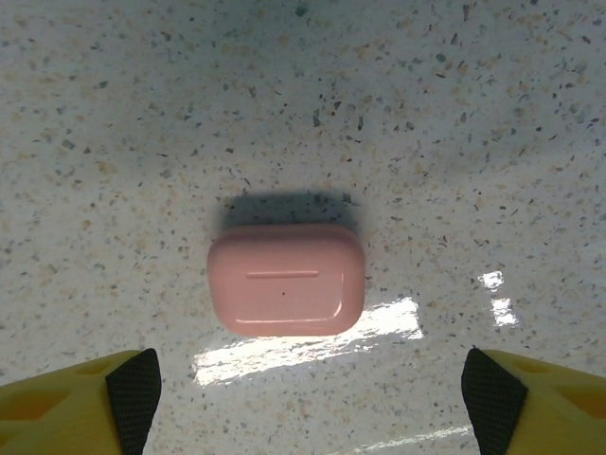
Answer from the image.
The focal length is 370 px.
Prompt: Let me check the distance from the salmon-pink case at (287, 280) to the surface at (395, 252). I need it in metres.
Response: Best guess: 0.047 metres.

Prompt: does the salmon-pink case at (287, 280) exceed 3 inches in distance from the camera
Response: Yep

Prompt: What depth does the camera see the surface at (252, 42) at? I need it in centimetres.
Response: I'd say 13.0 centimetres.

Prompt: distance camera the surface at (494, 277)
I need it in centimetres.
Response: 15.0 centimetres, roughly.

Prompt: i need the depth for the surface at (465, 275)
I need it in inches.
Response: The depth is 5.9 inches.

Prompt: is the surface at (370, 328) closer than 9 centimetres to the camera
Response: Nope

